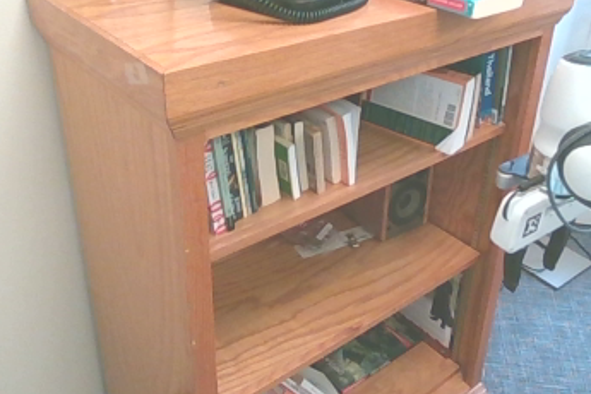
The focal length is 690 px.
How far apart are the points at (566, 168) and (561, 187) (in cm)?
12.9
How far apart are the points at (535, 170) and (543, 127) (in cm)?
6.0
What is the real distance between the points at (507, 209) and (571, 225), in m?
0.173
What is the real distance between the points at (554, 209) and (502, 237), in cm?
8.7
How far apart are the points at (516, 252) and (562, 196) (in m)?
0.098
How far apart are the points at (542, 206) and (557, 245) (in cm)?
14.0
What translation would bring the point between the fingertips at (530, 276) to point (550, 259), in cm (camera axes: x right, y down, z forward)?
3.4, -2.3, 1.2
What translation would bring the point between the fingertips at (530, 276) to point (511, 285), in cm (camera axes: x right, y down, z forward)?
-3.7, 0.5, -3.5
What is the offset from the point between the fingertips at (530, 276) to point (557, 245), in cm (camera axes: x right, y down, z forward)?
3.8, -4.5, -0.6
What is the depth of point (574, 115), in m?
0.815
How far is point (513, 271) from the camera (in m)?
0.945
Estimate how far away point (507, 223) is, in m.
0.868
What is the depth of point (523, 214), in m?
0.860
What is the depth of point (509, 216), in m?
0.864
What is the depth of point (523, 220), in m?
0.866
